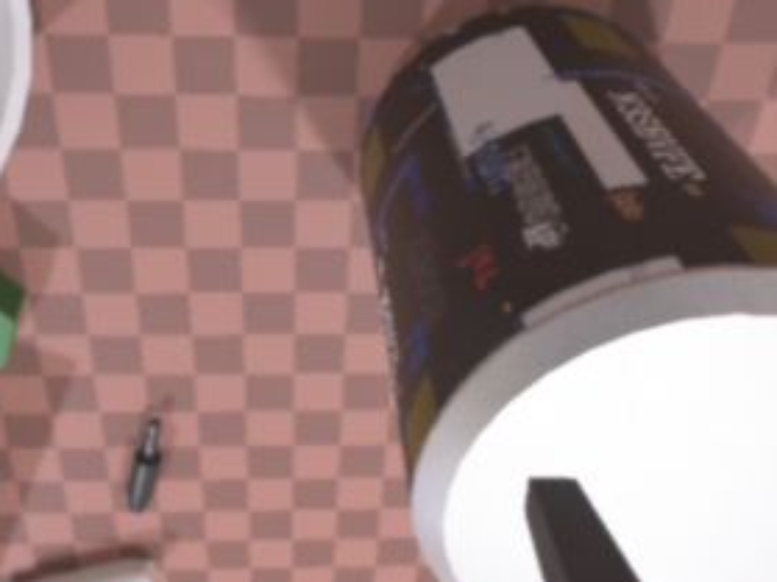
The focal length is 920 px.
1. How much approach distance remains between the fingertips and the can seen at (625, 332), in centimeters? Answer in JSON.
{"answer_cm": 1.6}
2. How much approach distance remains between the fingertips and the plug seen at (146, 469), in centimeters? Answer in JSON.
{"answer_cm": 13.1}
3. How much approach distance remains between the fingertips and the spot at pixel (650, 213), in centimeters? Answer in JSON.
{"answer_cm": 3.3}
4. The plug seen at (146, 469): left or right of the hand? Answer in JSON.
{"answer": "left"}
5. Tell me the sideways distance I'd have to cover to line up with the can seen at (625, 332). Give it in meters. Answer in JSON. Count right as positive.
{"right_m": 0.053}
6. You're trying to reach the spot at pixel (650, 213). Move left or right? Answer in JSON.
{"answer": "right"}
